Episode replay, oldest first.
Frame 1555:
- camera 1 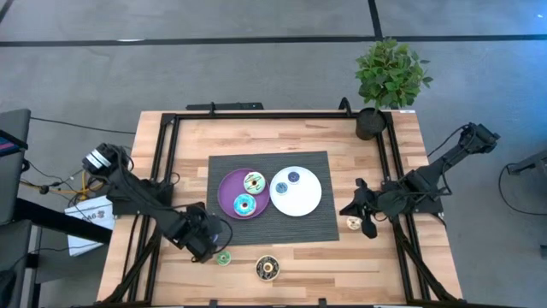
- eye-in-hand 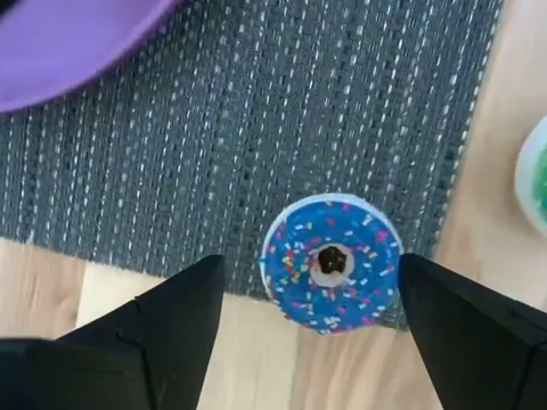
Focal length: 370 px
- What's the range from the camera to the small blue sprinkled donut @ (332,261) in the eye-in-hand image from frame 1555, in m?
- 0.113 m.
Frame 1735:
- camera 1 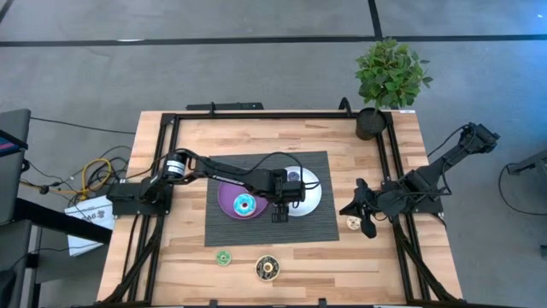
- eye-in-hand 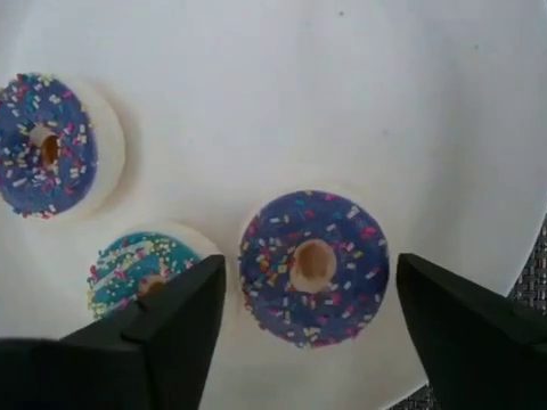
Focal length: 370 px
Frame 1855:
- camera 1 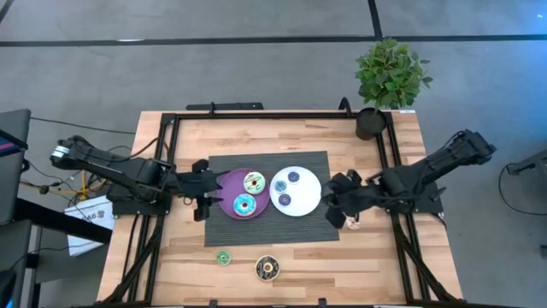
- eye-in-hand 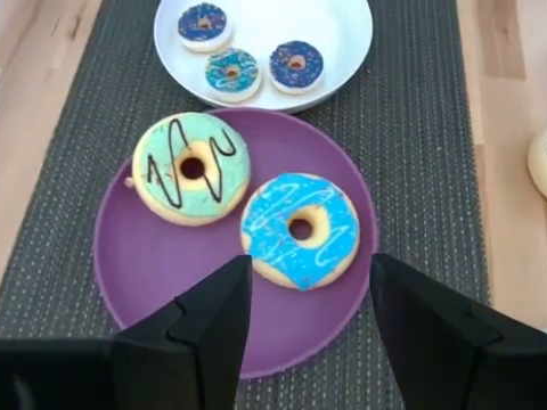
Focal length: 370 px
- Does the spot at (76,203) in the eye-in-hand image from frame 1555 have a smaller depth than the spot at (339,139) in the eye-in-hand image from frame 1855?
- Yes.
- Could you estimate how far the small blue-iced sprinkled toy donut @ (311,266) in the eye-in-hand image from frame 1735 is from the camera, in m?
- 0.109 m.
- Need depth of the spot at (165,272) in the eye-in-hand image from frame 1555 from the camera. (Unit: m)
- 0.150 m.
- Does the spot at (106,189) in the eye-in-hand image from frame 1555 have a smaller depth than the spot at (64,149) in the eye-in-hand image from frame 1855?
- Yes.
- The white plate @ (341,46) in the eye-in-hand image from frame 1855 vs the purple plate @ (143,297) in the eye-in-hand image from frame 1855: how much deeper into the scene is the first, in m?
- 0.088 m.
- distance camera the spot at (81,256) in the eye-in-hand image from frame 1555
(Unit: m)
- 0.154 m.
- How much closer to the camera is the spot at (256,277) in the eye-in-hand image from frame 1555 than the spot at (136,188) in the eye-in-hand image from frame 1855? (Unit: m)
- 0.129 m.
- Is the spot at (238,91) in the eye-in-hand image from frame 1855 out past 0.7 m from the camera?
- No.
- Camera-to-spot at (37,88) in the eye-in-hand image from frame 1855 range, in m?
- 0.337 m.
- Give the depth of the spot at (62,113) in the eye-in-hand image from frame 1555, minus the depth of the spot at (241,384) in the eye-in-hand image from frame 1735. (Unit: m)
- 0.026 m.
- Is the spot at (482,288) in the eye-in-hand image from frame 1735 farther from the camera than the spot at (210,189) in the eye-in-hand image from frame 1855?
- No.
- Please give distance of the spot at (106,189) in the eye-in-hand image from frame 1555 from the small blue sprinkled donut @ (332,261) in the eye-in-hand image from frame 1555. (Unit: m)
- 0.095 m.
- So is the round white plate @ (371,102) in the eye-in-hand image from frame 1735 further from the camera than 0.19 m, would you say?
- No.
